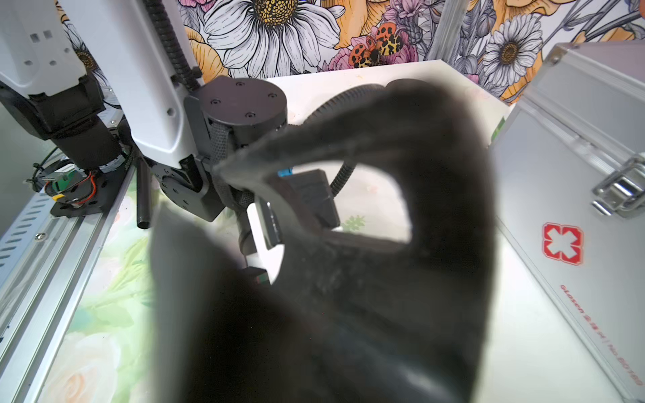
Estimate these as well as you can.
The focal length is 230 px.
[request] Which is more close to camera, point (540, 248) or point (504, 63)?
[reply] point (540, 248)
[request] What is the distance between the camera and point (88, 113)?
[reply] 28.8 cm
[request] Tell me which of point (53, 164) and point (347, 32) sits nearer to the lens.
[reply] point (53, 164)
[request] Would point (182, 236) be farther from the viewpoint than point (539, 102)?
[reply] yes
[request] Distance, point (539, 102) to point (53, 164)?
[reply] 64.1 cm
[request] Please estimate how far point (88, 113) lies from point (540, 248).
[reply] 54.7 cm
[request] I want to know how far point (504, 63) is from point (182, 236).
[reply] 69.0 cm
